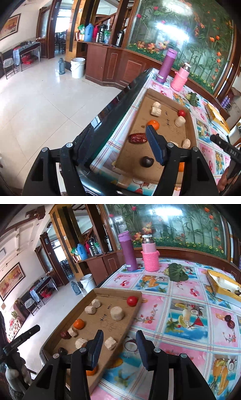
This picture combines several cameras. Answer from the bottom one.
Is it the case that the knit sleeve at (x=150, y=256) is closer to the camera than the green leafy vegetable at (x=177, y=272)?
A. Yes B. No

B

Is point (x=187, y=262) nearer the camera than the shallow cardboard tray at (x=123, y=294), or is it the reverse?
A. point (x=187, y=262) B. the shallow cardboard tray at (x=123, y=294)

B

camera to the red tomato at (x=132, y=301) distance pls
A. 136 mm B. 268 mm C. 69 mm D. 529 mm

B

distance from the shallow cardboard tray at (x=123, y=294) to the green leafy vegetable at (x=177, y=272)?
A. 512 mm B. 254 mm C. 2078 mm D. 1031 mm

B

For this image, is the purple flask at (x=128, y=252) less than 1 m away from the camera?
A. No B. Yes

B

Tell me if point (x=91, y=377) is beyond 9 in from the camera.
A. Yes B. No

B

